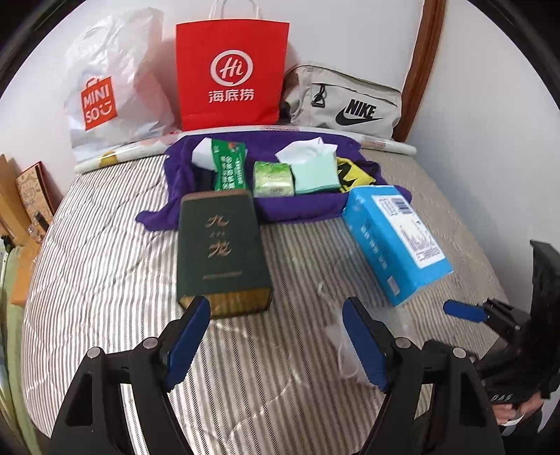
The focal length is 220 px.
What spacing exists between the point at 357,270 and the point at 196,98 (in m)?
0.45

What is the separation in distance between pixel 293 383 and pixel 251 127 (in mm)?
428

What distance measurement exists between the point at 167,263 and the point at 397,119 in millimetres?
653

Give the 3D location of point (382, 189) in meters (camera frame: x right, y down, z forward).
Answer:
(0.152, -0.077, 0.274)

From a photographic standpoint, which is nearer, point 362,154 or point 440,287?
point 440,287

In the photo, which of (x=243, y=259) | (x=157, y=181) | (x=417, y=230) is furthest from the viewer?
(x=157, y=181)

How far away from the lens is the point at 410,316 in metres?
0.22

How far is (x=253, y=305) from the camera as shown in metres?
0.19

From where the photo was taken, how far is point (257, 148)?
15.14 inches

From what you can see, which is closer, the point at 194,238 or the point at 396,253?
the point at 194,238

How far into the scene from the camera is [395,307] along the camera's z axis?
0.751 feet

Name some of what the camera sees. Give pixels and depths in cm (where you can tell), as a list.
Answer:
- green cloth (10,315)
- bed (104,279): 20.4 cm
- plain white wall (350,35)

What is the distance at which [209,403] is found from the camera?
0.490 ft

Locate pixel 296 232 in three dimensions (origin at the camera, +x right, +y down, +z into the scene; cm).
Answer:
(2.7, -1.4, 28.3)

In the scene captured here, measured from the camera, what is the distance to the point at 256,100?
1.301ft

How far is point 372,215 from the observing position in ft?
0.78

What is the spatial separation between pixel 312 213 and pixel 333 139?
23.6cm

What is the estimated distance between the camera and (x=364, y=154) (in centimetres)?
46.4
